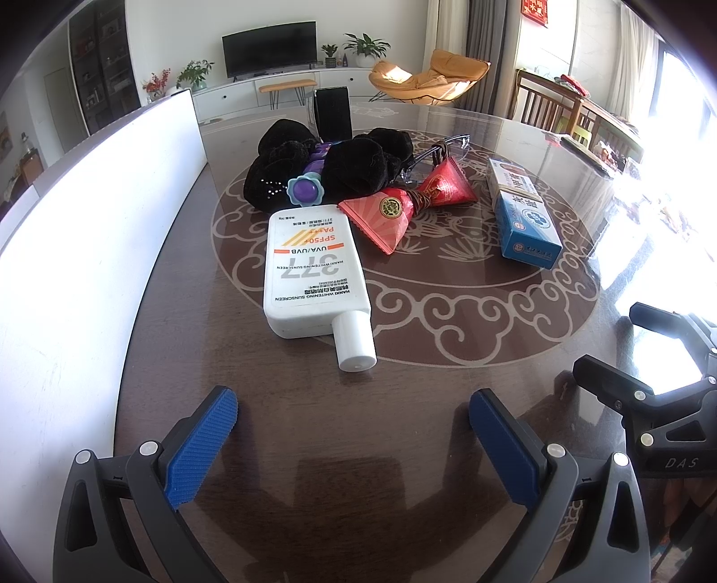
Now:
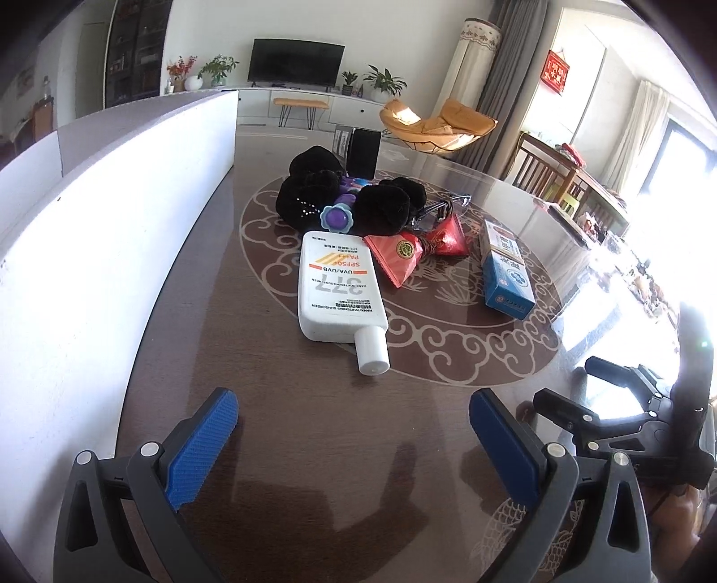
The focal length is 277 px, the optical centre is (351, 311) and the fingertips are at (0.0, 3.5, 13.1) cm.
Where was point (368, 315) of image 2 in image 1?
[344, 298]
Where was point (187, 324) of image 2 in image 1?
[165, 340]
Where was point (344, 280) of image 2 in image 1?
[316, 260]
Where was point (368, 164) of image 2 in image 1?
[343, 126]
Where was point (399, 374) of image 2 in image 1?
[396, 364]
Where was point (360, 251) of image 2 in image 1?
[335, 222]
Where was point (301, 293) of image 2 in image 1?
[266, 286]
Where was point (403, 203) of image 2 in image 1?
[374, 155]
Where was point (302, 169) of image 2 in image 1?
[268, 147]
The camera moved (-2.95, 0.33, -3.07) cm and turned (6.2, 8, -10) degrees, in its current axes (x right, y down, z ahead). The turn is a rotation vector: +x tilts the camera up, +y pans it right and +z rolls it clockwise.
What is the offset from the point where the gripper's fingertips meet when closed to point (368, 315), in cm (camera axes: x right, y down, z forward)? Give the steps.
Match in image 1: (344, 298)
Lens distortion: small
Without the rotation = (344, 298) rotated by (-6.2, -8, 10) degrees = (305, 323)
Disparity in x = 305 - 368 = -63 px
Pixels from centre = 305 - 351 = -46 px
Depth = (focal length * move right - pixels from centre * move ahead) / disparity = (277 * (-2.95) - (-46) * (-3.07)) / (-63) = (-817.15 - 141.22) / (-63) = -958.37 / (-63) = 15.2 cm
Right of the camera = (x - centre x) * depth / focal length = (368 - 351) * 15.2 / 277 = 0.9 cm
Down from the camera = (y - centre y) * depth / focal length = (315 - 311) * 15.2 / 277 = 0.2 cm
From the fingertips = (right, down, depth) - fingertips = (0.9, 0.2, 15.2) - (0.0, 3.5, 13.1) = (0.9, -3.3, 2.1) cm
If I closed now, would that point be between the fingertips? no
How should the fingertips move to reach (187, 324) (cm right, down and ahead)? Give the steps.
Match in image 1: (165, 340)
Lens distortion: too large to triangulate
Estimated depth: about 14.1 cm
Right of the camera: about -9.6 cm
Down from the camera: about 0.8 cm
From the fingertips = (right, down, depth) - fingertips = (-9.6, 0.8, 14.1) - (0.0, 3.5, 13.1) = (-9.6, -2.7, 1.0) cm
If I closed now, would that point be between the fingertips? no
